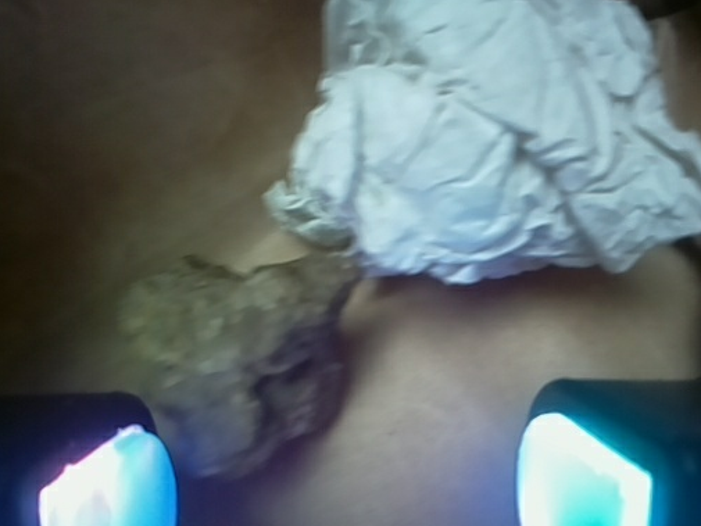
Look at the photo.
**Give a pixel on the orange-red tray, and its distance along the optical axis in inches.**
I'd need a view that shows the orange-red tray, and this one doesn't.

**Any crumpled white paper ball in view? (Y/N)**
Y

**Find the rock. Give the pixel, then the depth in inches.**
(x=242, y=357), 2 in

